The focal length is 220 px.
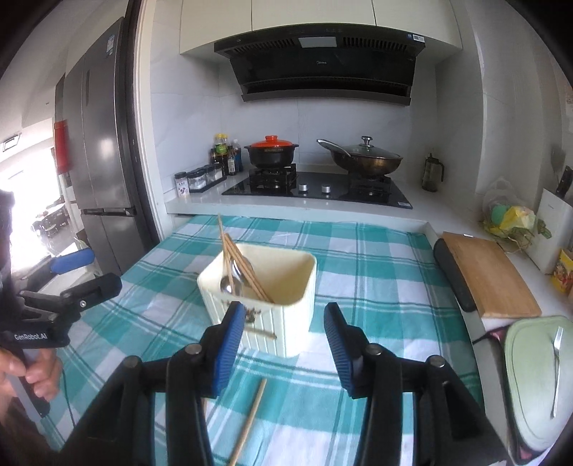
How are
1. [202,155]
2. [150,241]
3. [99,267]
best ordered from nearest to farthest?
[150,241], [202,155], [99,267]

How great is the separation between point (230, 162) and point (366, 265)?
38.34 inches

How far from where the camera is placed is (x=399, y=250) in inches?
22.49

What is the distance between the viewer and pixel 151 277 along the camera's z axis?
507mm

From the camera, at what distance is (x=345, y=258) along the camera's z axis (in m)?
0.55

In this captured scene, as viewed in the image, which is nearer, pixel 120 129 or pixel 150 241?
pixel 120 129

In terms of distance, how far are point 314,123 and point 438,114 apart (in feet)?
2.32

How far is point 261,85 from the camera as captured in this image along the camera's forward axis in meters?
0.91

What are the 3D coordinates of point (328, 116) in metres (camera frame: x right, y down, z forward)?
(0.243, -0.708, 1.018)

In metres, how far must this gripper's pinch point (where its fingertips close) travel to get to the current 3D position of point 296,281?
0.26

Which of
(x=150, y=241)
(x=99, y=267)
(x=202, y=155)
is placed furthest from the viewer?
(x=99, y=267)

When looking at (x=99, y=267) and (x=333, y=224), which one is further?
(x=99, y=267)

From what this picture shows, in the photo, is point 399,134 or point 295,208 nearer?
point 295,208

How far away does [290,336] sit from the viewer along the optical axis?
0.963 ft

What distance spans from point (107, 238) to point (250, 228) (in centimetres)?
107.8

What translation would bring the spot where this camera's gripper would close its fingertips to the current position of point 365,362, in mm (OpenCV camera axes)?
(26, 1, -67)

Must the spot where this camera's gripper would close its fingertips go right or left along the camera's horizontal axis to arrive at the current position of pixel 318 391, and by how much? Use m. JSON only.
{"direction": "right", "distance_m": 0.051}

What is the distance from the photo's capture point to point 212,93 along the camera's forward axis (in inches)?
39.31

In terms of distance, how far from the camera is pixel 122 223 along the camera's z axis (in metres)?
0.94

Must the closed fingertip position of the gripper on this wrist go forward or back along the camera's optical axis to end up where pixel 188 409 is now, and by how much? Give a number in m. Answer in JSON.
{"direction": "back", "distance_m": 0.084}

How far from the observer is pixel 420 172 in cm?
100.1

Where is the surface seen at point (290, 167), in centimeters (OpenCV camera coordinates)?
(3.7, -37.8, 99.1)

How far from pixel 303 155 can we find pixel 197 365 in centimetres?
124.9

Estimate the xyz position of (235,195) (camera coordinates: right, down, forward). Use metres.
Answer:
(-0.193, -0.214, 0.861)

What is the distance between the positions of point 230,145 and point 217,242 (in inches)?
28.89

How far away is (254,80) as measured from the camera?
0.88 meters

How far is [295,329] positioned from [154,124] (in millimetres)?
919
